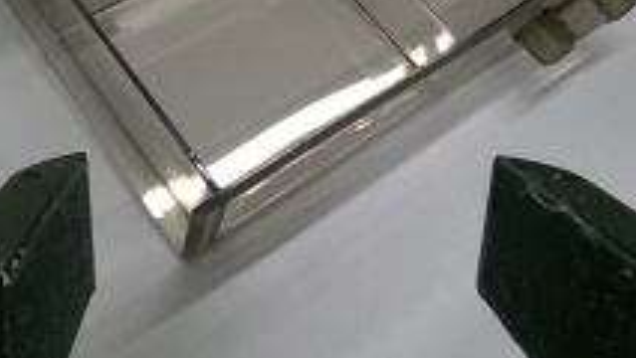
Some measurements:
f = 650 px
- the spot at pixel (592, 150) z-depth: 17.6 cm
- closer one (the spot at pixel (204, 201), the spot at pixel (455, 290)): The spot at pixel (204, 201)
- the spot at pixel (464, 105) camera depth: 17.3 cm
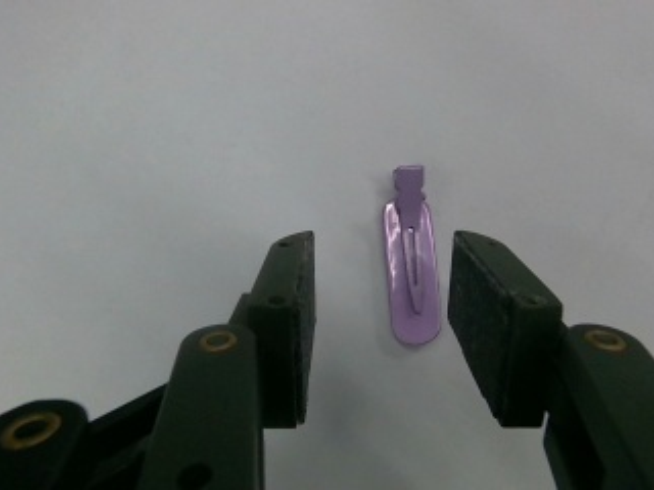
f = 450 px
- the spot at pixel (168, 248) z-depth: 14.4 cm
- the spot at pixel (536, 219) camera depth: 13.7 cm
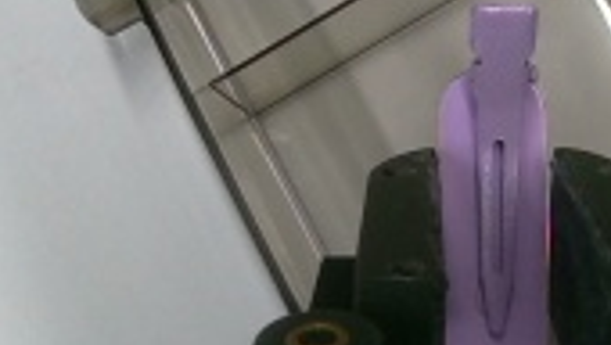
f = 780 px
- the spot at pixel (332, 231) z-depth: 12.6 cm
- the spot at pixel (476, 138) camera depth: 9.3 cm
